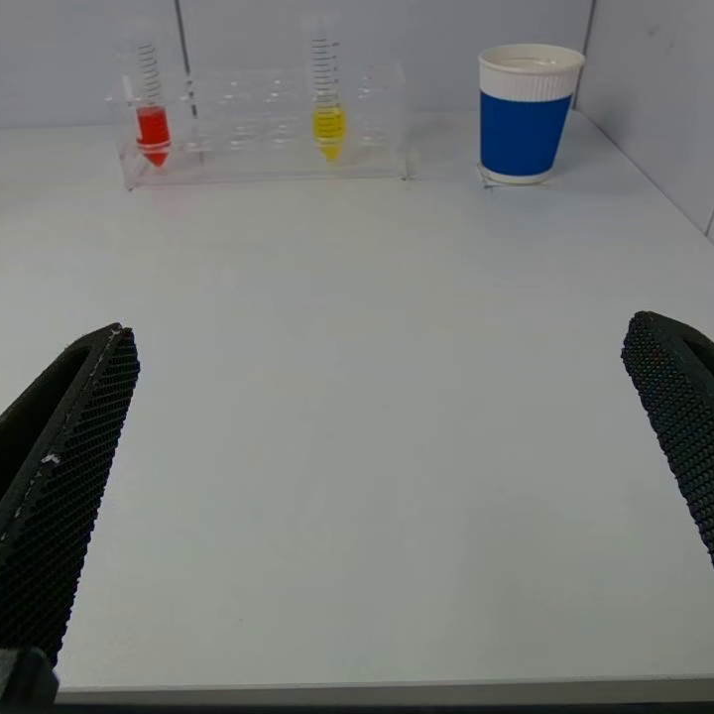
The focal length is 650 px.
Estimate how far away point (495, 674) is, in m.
0.21
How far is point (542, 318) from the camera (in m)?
0.37
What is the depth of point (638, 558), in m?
0.25
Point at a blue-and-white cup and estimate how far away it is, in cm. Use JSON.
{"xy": [527, 70], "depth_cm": 45.6}
